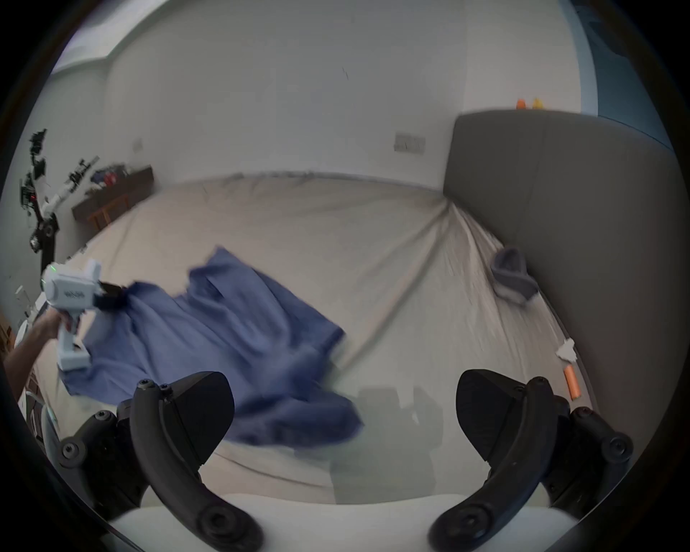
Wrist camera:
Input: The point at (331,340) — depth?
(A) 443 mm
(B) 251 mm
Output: B
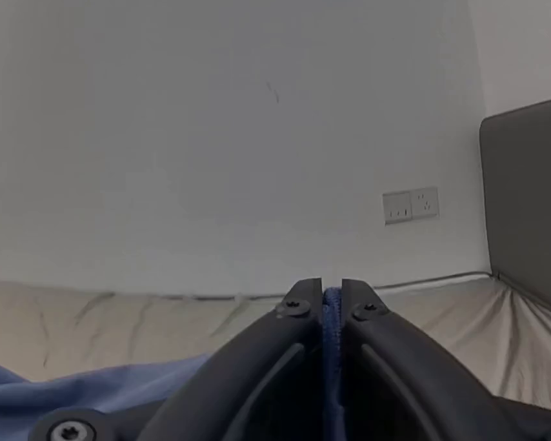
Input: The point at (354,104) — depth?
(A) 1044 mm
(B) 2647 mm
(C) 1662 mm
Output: A
